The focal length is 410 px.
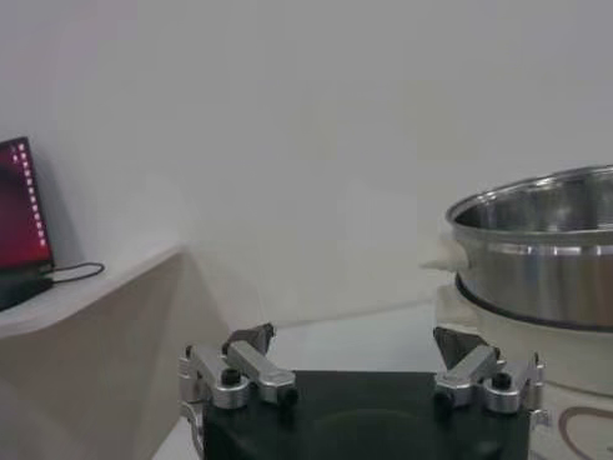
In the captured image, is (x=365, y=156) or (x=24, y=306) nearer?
(x=24, y=306)

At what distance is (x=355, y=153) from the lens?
2.380 feet

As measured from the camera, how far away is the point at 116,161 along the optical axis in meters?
0.814

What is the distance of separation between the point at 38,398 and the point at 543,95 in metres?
1.201

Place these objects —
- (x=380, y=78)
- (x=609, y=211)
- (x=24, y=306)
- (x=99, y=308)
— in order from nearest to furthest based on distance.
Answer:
1. (x=609, y=211)
2. (x=24, y=306)
3. (x=380, y=78)
4. (x=99, y=308)

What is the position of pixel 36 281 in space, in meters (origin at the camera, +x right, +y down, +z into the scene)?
(-0.395, 0.076, 0.631)

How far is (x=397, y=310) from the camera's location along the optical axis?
75.0 cm

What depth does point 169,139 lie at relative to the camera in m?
0.786

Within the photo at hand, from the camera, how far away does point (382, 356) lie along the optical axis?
617mm

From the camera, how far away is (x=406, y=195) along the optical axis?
723 millimetres

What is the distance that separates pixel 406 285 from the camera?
2.485 ft

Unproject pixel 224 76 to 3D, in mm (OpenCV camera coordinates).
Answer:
(-145, -271, 743)

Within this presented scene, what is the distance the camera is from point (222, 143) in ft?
2.519

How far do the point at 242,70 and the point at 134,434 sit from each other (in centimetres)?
81.2

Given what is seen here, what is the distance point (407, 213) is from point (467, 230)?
37.5 centimetres

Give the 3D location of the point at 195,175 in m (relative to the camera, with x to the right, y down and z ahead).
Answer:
(-0.207, -0.102, 0.791)

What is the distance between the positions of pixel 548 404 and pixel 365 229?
0.458 m

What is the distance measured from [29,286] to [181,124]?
0.359 metres

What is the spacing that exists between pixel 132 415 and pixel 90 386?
0.112 m

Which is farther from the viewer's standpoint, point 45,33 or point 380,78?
point 45,33

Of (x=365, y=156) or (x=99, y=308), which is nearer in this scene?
(x=365, y=156)

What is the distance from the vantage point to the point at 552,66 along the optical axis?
630 millimetres

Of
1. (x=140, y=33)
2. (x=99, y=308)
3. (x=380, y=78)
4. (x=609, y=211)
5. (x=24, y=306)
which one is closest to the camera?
(x=609, y=211)
